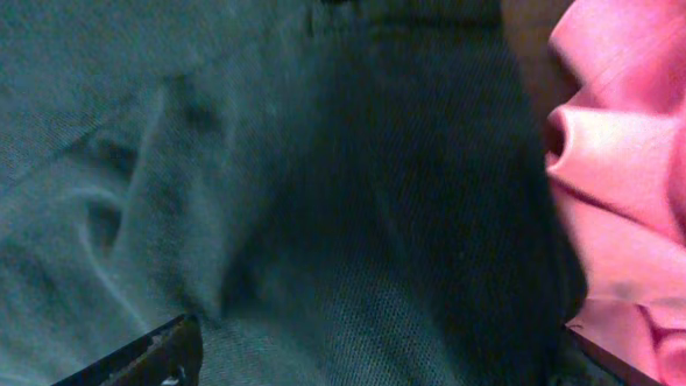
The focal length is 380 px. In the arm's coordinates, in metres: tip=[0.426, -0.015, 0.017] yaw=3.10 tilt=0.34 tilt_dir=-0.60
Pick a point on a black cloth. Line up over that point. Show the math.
Black cloth: at (270, 156)
Going straight down, the gripper lands at: (365, 346)
Offset right in the image: about -0.031 m
Offset up in the image: about 0.045 m
Image right, in the arm's axes = (cos(yaw), sin(yaw)) = (cos(3.10), sin(3.10)) = (-0.999, 0.042)
Image up, in the arm's axes = (-sin(yaw), cos(yaw)) = (-0.042, -0.999)
Move = offset right * image right + offset up * image up = -0.031 * (-0.999, 0.042) + 0.045 * (-0.042, -0.999) = (0.029, -0.046) m
Target = tip + move = (0.426, -0.015) + (0.029, -0.046) = (0.455, -0.061) m
Distance to move = sqrt(0.029^2 + (-0.046)^2) = 0.054 m
Lined up to begin with (within 0.02 m)? 0.054 >= 0.02, so no
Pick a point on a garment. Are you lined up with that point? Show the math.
Garment: at (645, 163)
Going straight down, the gripper lands at: (365, 346)
Offset right in the image: about 0.054 m
Offset up in the image: about 0.048 m
Image right, in the arm's axes = (cos(yaw), sin(yaw)) = (cos(3.10), sin(3.10)) = (-0.999, 0.042)
Image up, in the arm's axes = (-sin(yaw), cos(yaw)) = (-0.042, -0.999)
Move = offset right * image right + offset up * image up = 0.054 * (-0.999, 0.042) + 0.048 * (-0.042, -0.999) = (-0.056, -0.046) m
Target = tip + move = (0.426, -0.015) + (-0.056, -0.046) = (0.370, -0.061) m
Distance to move = sqrt((-0.056)^2 + (-0.046)^2) = 0.072 m
Lined up (within 0.02 m)? 0.072 >= 0.02, so no
